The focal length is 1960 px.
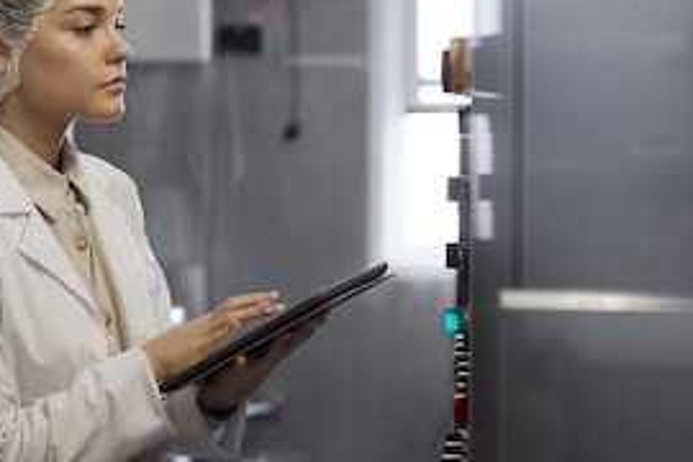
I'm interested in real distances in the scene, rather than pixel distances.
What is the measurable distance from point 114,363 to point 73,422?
0.08 metres

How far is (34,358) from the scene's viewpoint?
90.6 inches

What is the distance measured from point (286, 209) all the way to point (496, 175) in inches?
167

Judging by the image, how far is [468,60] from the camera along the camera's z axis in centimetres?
240

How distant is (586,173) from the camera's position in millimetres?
1545

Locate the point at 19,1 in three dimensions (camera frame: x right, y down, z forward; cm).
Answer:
(-40, -28, 238)

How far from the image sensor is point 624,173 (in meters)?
1.53

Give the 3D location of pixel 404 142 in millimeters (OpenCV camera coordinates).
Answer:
(177, -273, 6062)

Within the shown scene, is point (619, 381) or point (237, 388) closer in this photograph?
point (619, 381)

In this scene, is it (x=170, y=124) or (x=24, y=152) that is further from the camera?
(x=170, y=124)

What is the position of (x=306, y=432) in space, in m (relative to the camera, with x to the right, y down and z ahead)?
(-0.12, 0.62, 6.05)

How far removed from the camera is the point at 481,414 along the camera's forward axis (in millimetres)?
1867

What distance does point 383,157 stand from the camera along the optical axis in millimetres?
6024

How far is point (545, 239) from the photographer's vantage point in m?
1.57

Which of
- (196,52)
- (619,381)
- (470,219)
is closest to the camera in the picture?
(619,381)

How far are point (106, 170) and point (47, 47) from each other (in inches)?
11.3

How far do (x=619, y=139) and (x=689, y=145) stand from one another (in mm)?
53

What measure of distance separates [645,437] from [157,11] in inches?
173

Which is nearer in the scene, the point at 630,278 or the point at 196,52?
the point at 630,278

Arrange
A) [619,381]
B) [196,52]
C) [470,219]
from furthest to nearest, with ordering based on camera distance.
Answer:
[196,52]
[470,219]
[619,381]

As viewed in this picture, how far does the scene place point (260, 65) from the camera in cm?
597

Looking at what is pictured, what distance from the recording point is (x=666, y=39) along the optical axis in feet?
4.93

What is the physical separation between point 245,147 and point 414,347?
31.5 inches
